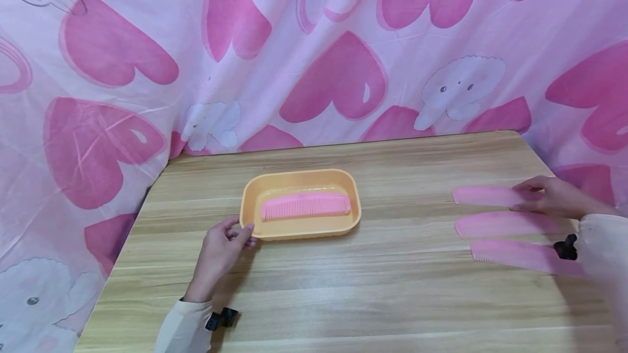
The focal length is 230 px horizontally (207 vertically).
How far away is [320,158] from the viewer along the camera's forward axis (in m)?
0.633

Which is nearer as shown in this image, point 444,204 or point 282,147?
point 444,204

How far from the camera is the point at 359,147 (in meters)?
0.647

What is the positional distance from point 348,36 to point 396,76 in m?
0.142

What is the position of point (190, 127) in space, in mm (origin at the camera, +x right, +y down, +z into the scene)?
(-293, -129, 544)

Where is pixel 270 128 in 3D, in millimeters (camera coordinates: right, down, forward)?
(-108, -132, 576)

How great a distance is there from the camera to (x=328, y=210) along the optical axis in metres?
0.503

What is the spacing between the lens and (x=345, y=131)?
1.999 ft

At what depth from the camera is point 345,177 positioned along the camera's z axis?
0.502 metres

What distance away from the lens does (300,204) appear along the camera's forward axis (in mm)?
507

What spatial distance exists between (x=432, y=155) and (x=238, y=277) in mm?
555

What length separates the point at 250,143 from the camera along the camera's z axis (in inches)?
24.09

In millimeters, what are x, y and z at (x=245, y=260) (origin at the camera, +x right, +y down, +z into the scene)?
(-137, 191, 466)

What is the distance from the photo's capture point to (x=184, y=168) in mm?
625

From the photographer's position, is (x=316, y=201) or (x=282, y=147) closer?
(x=316, y=201)

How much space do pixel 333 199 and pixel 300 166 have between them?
160 mm

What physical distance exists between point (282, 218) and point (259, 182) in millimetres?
110

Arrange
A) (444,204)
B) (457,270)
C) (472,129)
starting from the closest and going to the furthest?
1. (457,270)
2. (444,204)
3. (472,129)

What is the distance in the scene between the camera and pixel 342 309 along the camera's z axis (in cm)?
40.2

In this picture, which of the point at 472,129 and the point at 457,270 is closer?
the point at 457,270

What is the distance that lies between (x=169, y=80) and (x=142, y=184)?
30.0 cm

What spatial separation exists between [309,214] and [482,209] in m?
0.378

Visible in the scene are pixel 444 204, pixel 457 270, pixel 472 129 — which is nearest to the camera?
pixel 457 270
